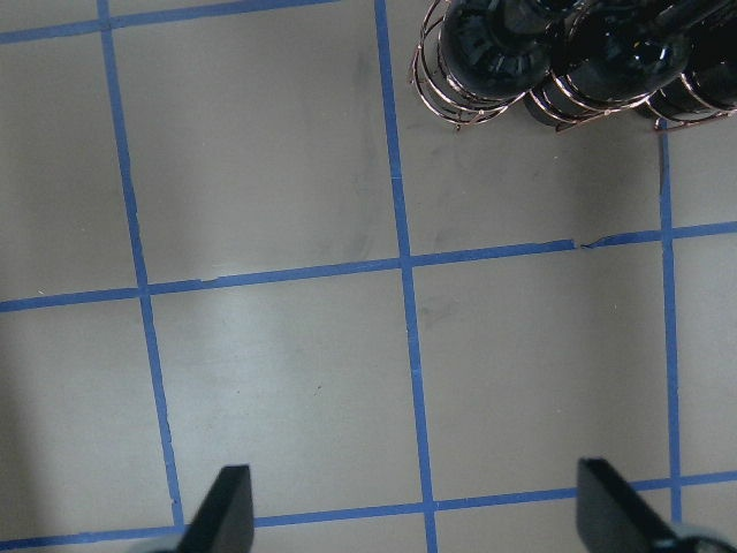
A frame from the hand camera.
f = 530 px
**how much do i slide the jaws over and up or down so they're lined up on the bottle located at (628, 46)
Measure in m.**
right by 0.134 / up by 0.176

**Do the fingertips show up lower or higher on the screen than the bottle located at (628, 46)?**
lower

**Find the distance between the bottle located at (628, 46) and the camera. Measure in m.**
0.302

